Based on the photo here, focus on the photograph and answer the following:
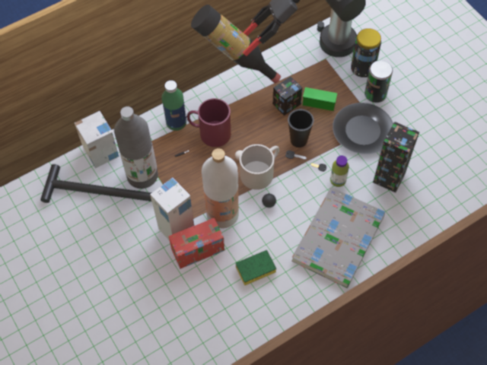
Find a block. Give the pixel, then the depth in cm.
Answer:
(319, 99), 226.5 cm

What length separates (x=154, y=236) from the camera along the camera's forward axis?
2.107 m

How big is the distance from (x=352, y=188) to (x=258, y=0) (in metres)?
0.909

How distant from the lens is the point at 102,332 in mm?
1980

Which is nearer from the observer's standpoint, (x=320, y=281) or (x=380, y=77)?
(x=320, y=281)

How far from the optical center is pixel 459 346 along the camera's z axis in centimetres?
260.4

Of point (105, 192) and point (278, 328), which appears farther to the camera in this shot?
point (105, 192)

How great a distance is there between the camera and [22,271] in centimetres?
206.3

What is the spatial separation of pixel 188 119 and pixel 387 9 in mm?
757

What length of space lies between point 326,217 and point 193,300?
0.412 m

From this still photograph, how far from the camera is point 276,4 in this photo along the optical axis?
2127 millimetres

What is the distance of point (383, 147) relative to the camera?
201.8cm

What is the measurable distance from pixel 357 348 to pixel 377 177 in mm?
461

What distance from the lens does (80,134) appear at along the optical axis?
2143 mm

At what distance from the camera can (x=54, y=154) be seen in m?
2.779

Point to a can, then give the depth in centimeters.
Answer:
[378, 81], 221.7 centimeters

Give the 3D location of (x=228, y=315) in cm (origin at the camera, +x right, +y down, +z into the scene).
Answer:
(-3.7, 33.7, 199.8)

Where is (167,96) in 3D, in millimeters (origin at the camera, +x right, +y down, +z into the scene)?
(-208, -234, 2148)
